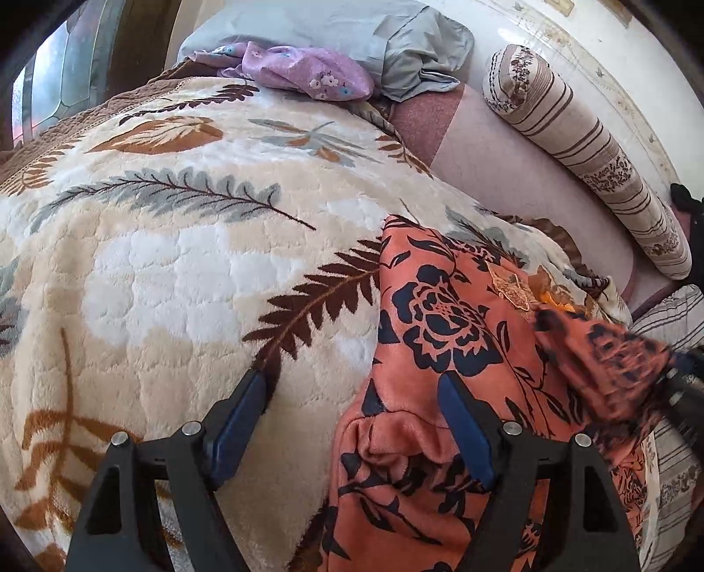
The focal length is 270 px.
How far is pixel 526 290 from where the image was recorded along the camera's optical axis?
0.24 m

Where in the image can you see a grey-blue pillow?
[352,31]

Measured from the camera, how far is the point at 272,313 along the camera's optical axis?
0.441 ft

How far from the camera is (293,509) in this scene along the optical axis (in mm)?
83

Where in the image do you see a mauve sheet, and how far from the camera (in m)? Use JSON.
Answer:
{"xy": [505, 167], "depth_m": 0.389}

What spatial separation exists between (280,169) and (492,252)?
222 mm

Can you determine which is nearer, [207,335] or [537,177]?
[207,335]

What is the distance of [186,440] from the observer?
6.4cm

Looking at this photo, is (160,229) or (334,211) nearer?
(160,229)

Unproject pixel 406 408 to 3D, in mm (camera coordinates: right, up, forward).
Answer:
(24, -46, 109)

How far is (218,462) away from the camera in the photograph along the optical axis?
6.2cm

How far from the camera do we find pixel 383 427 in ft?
0.34

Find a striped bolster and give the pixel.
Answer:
(585, 149)

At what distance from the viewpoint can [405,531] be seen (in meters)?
0.08

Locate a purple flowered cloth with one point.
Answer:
(307,71)

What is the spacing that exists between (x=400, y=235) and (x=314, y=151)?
0.16 m

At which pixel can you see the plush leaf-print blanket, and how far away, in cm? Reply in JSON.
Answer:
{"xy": [175, 273], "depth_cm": 12.4}

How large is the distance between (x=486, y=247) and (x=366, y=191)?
0.486 ft

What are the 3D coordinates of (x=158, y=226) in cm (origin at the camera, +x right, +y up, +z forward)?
(-12.3, 4.8, 13.5)

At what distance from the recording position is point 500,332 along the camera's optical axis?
0.534 ft

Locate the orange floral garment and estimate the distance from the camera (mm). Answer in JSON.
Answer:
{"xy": [440, 325], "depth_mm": 142}

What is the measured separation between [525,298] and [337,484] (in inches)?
9.59
